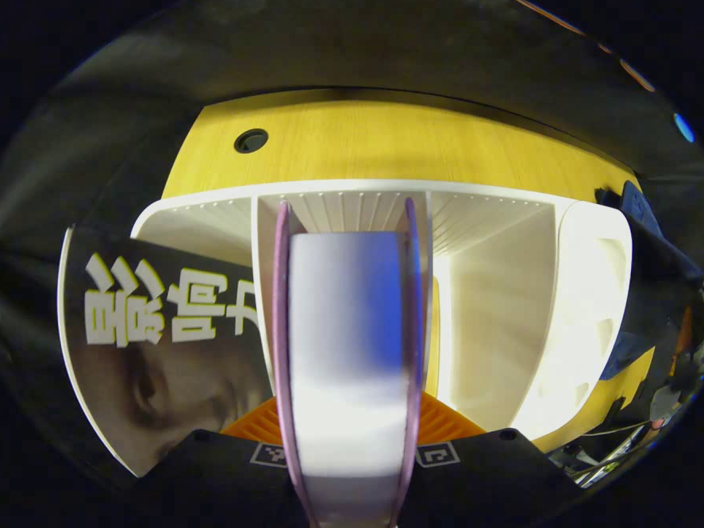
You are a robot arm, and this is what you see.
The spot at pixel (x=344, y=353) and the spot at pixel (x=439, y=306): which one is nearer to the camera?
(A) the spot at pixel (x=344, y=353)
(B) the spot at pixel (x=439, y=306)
(A) the spot at pixel (x=344, y=353)

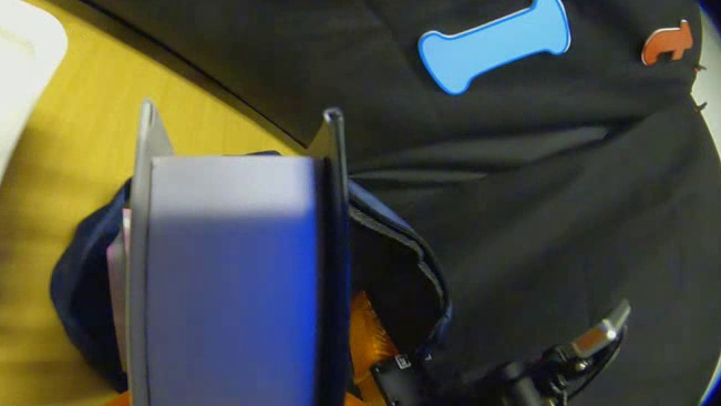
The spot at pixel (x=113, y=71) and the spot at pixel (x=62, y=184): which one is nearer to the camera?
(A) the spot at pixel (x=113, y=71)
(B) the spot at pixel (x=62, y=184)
(B) the spot at pixel (x=62, y=184)

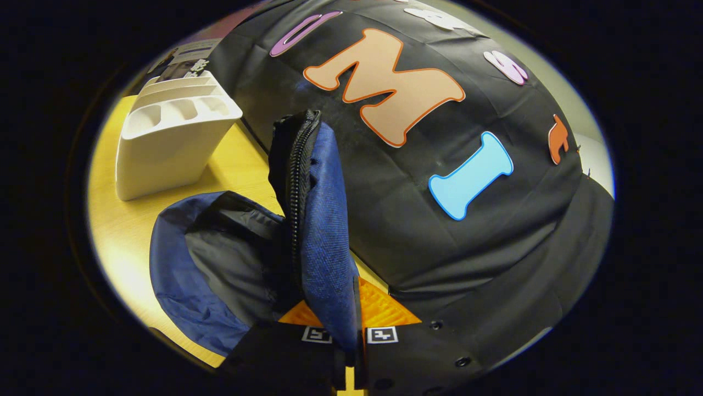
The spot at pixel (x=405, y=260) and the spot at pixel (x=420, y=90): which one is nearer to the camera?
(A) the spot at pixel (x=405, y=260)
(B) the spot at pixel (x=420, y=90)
(B) the spot at pixel (x=420, y=90)

